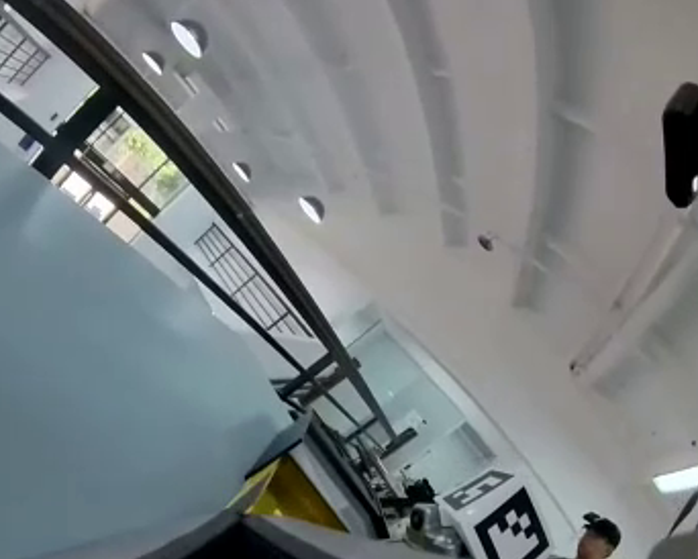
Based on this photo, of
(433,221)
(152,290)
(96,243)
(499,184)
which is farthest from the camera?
(433,221)

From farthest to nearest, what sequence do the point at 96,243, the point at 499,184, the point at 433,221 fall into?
1. the point at 433,221
2. the point at 499,184
3. the point at 96,243

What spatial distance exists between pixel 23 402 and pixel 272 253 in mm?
904

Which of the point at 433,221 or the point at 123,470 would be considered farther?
the point at 433,221

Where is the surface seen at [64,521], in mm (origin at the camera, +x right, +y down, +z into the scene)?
(-133, 114, 74)

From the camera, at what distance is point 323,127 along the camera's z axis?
4.698 metres

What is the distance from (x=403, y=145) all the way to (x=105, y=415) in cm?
468.5

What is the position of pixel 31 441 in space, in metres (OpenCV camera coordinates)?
(-0.167, 0.079, 0.090)

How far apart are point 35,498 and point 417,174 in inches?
192.19

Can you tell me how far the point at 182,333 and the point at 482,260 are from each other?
4660 mm

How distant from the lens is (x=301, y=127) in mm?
4826

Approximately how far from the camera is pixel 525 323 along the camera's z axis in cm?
430.5

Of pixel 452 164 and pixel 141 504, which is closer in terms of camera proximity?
pixel 141 504

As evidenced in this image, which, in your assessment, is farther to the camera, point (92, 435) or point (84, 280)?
point (84, 280)

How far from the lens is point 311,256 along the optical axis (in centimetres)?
629.5

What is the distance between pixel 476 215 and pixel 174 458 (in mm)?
4562

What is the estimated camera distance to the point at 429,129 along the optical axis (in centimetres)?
391.1

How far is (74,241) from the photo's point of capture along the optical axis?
12.97 inches

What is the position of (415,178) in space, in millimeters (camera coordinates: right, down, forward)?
(953, -1419, 4633)

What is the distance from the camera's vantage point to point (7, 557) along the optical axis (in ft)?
0.119

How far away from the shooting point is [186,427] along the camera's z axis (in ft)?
0.835

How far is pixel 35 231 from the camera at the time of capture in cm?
25.1

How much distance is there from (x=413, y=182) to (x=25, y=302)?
489.9 centimetres
